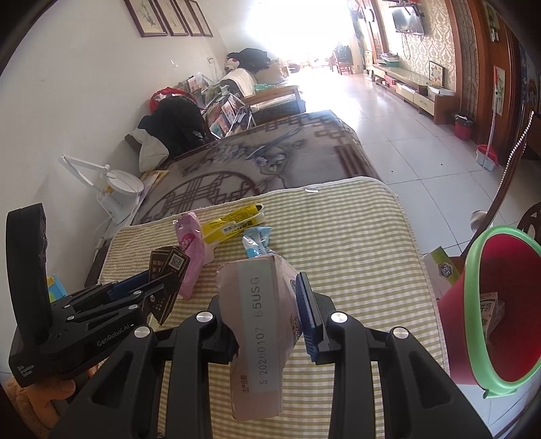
In this image, the spot at column 299, row 201 is behind the spot at column 403, row 369 by roughly 0.348 m.
Looking through the camera, the spot at column 209, row 257 is about 0.372 m away.
In this image, the depth of the spot at column 166, row 102 is roughly 0.799 m.
The spot at column 166, row 102 lies at a distance from the spot at column 162, row 351 of about 1.101 m.
